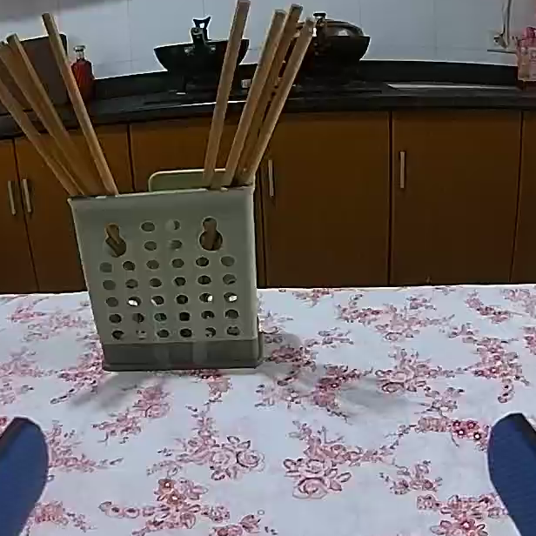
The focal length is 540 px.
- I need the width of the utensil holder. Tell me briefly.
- About 126 millimeters, judging by the image.
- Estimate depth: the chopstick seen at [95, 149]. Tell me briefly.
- Approximately 331 millimeters.
